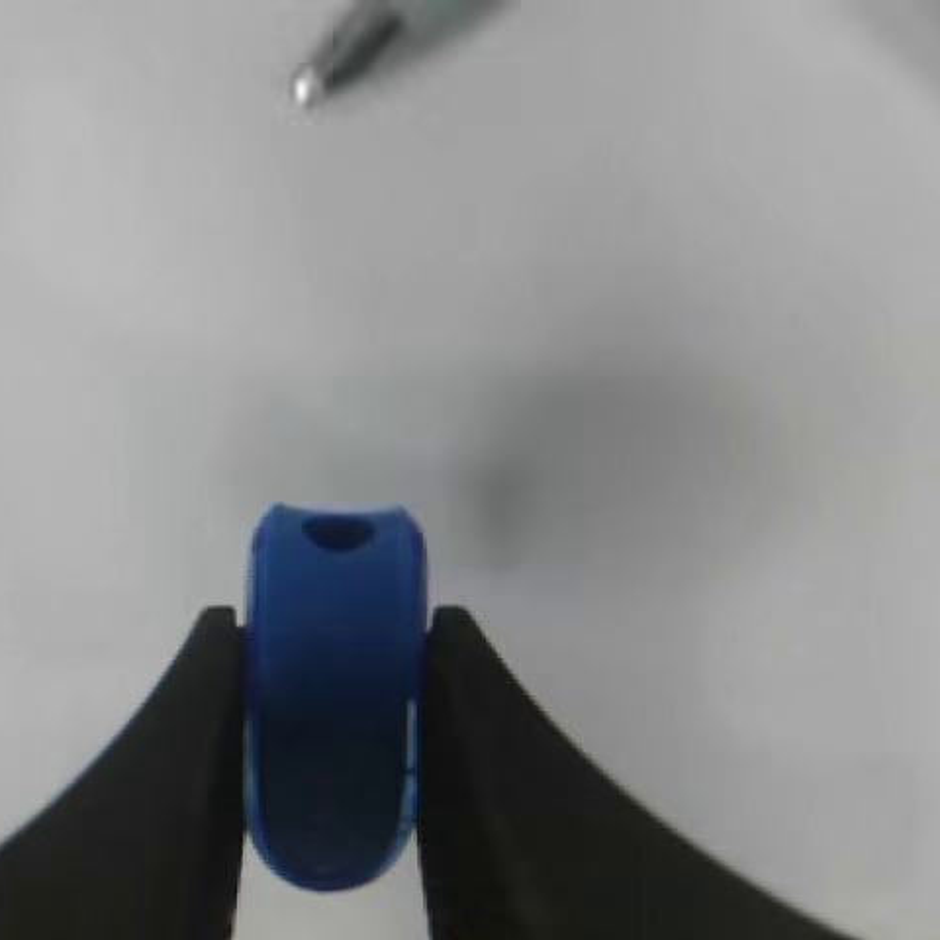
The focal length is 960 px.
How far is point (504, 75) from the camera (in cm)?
12.6
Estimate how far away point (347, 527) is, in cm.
11.2
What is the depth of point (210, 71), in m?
0.130
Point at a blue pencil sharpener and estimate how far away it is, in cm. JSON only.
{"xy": [328, 561], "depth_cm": 10.6}
